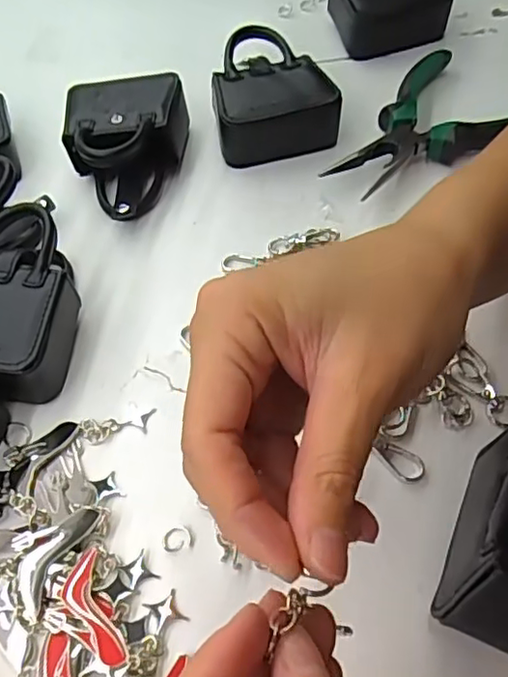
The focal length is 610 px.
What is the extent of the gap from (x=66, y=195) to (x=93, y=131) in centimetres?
4.5

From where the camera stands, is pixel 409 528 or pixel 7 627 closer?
pixel 7 627

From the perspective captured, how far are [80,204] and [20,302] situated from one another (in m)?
0.117

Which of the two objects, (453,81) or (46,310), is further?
(453,81)

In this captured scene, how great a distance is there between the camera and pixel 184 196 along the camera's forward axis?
38.9cm

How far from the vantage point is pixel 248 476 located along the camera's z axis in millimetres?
163

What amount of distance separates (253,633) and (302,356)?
0.245 feet

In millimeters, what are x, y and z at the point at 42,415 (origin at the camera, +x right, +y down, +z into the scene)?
(-105, 38, 294)

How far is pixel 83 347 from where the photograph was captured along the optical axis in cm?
32.1

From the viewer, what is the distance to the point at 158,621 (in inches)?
9.32

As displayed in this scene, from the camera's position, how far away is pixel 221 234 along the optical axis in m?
0.371

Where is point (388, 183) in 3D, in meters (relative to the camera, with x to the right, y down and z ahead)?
(0.079, -0.092, 0.376)

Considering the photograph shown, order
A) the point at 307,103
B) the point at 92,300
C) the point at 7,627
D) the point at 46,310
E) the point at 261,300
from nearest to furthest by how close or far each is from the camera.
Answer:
the point at 261,300 → the point at 7,627 → the point at 46,310 → the point at 92,300 → the point at 307,103

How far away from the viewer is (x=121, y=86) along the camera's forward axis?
0.398m

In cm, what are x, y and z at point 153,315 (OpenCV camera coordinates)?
(-5.6, -1.2, 33.2)

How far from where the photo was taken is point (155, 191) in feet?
1.279

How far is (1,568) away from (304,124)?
30.5 cm

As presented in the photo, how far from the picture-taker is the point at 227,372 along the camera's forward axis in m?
0.168

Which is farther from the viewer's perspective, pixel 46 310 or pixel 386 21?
pixel 386 21

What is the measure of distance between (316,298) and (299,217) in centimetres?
21.3

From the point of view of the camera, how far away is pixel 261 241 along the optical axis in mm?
367

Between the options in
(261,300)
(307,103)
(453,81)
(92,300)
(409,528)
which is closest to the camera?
(261,300)

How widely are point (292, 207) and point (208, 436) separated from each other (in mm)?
246
